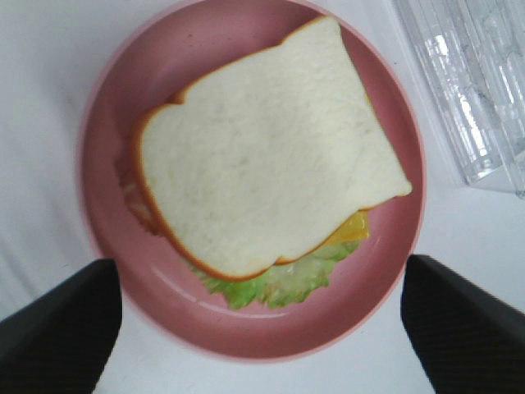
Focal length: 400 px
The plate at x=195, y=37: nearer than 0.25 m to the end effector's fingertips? yes
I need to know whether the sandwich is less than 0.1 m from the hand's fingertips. yes
